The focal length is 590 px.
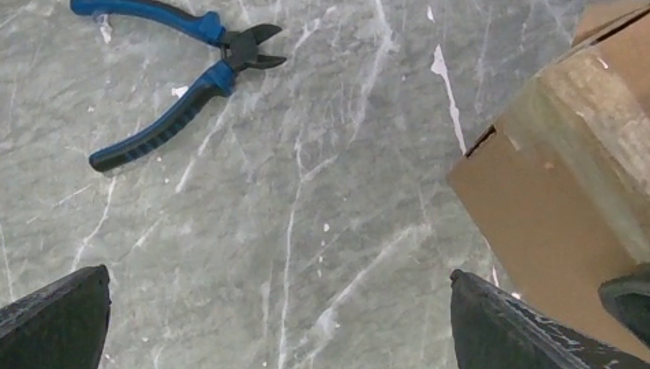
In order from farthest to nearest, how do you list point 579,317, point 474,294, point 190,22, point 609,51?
point 190,22 → point 579,317 → point 609,51 → point 474,294

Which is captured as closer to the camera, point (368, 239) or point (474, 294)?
point (474, 294)

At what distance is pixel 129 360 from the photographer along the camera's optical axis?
1.207ft

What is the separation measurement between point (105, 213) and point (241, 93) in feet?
0.399

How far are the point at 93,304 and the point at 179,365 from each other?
251 millimetres

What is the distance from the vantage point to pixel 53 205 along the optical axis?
15.27 inches

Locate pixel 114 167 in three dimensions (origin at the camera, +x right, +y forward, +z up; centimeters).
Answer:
(-14.0, 38.7, 1.1)

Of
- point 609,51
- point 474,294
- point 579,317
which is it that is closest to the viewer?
point 474,294

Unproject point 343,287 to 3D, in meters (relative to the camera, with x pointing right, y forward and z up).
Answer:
(0.011, 0.379, -0.067)

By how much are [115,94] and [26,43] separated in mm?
77

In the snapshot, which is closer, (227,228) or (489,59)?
(227,228)

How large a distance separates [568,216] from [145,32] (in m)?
0.307

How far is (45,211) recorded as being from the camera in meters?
0.387

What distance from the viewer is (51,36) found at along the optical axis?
1.355 feet

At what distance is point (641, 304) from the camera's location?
0.205 m

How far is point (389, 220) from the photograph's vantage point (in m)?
0.388

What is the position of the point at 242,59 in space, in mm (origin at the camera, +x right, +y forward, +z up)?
(-55, 393, 82)

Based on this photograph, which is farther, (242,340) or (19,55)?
(19,55)

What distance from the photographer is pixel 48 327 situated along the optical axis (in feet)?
0.360

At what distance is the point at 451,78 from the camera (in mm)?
409

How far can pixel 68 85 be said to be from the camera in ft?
1.331

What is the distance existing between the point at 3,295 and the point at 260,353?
0.174m

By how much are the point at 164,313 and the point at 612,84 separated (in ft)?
0.942
